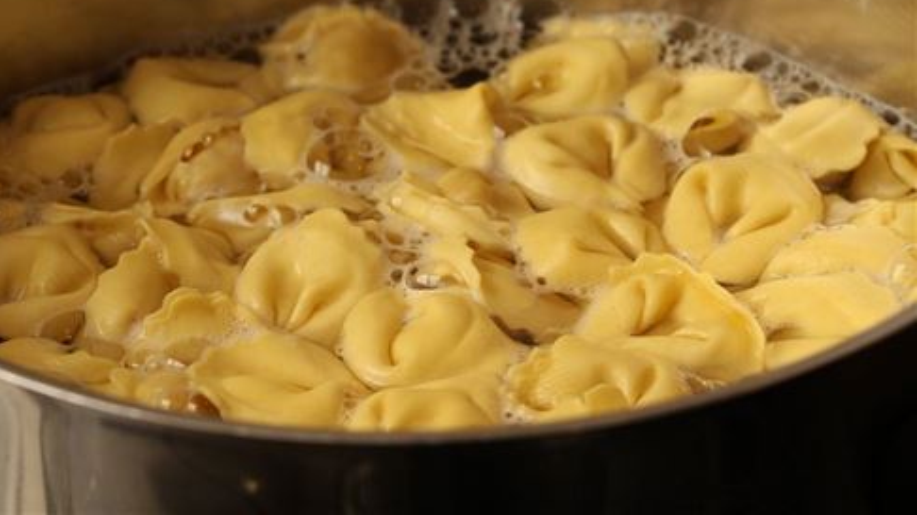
[request] Which would the camera see as farther away: the point at column 123, row 2 or the yellow pasta dough at column 676, row 319?
[reply] The point at column 123, row 2, I'd say.
[request] What distance is the point at column 593, row 183 from the camera at in millimetres? Roughly is fine.
[reply] 702 millimetres, roughly.
[request] How far away does the point at column 785, row 183 sit from the point where this was shot in millimetres? Roughly is fine.
[reply] That's 697 millimetres.
